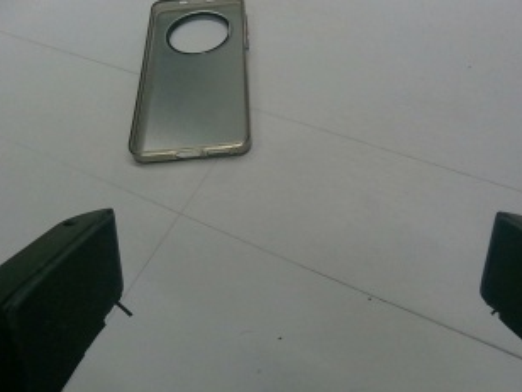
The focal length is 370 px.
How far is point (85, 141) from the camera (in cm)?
25.6
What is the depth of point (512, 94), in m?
0.251
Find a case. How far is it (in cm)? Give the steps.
Pixel: (192, 80)
Edges: (139, 81), (248, 81)
Span in pixels = 248 − 139 = 109 px
True span ≈ 8.3 cm
Depth = focal length × true span / span in pixels = 370 × 8.3 / 109 = 28.2 cm
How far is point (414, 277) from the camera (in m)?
0.191
